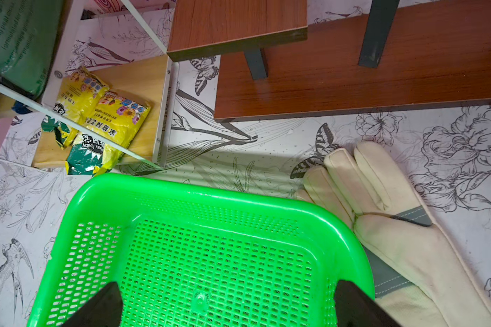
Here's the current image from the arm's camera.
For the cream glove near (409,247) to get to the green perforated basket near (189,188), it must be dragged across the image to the left.
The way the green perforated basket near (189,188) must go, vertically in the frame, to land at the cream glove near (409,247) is down.
